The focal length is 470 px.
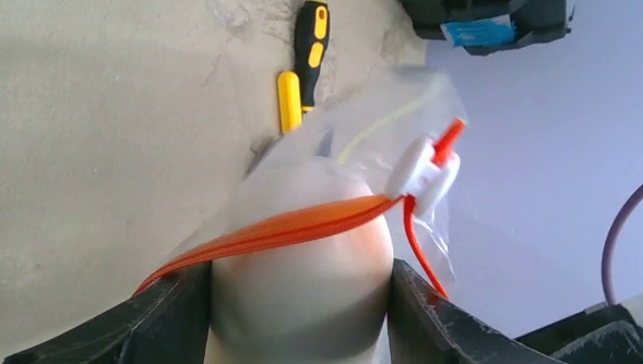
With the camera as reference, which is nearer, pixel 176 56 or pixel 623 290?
pixel 176 56

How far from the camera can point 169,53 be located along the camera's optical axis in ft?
1.048

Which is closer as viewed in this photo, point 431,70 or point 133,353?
point 133,353

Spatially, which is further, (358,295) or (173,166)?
(173,166)

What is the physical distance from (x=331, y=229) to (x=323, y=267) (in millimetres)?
10

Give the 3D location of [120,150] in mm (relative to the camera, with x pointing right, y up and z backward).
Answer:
(-127, 20, -297)

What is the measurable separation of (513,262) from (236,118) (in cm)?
57.7

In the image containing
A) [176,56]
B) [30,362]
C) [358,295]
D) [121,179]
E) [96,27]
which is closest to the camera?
[30,362]

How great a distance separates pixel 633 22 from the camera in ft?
2.219

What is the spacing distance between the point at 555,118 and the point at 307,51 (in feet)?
1.588

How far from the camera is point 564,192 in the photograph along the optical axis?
0.730 meters

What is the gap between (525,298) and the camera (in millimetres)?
766

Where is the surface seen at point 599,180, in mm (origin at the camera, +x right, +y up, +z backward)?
(421, 2, -706)

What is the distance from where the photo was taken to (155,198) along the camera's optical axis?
328mm

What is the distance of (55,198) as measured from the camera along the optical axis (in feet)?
0.866

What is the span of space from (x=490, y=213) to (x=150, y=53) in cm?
63.8

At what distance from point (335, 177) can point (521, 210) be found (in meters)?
0.703

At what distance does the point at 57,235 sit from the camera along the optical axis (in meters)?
0.269

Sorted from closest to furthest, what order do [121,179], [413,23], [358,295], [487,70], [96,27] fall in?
1. [358,295]
2. [96,27]
3. [121,179]
4. [413,23]
5. [487,70]

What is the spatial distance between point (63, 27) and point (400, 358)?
246mm

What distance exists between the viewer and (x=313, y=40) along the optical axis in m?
0.430

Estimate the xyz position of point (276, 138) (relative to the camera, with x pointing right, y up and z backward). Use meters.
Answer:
(-0.042, 0.040, -0.444)

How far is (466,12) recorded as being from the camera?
568 millimetres
